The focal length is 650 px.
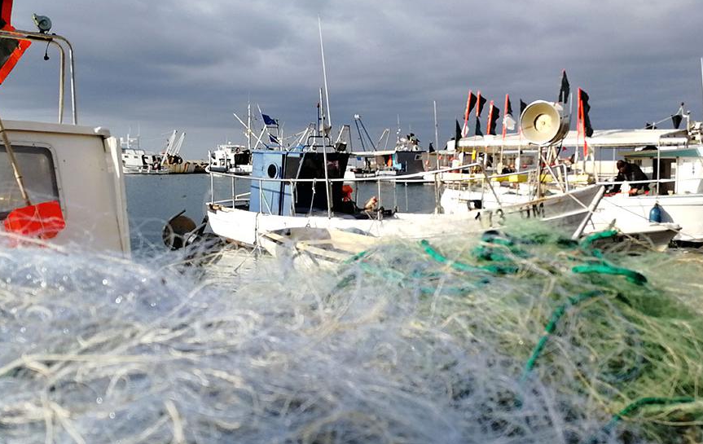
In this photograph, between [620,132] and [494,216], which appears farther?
[620,132]

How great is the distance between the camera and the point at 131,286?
2238mm

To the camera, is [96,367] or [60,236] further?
[60,236]

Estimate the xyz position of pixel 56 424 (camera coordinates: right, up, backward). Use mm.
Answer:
(-726, -498, -1582)

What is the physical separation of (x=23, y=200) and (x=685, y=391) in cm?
421

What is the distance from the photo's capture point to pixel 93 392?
169 centimetres

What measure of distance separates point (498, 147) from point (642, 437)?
71.6 ft

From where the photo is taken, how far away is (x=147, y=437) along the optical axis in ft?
4.96

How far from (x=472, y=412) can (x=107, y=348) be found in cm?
112

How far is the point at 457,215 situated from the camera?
10.9 meters

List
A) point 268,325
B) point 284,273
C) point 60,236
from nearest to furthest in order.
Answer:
point 268,325 < point 284,273 < point 60,236

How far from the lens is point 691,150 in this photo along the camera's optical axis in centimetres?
1788

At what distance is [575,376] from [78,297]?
1.72 meters

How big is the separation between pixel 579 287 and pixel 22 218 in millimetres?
3326

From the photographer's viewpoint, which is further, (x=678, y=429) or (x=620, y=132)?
(x=620, y=132)

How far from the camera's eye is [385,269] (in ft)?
9.77

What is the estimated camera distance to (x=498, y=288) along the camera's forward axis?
2616 mm

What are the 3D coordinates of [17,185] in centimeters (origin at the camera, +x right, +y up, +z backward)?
(-239, 26, -458)

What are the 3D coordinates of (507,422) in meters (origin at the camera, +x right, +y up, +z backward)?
(0.49, -0.64, -2.07)

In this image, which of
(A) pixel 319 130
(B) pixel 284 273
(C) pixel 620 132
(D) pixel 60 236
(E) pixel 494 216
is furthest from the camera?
(C) pixel 620 132

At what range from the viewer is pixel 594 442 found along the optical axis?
6.92ft

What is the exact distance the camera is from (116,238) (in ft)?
16.4

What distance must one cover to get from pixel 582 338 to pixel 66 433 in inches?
70.5
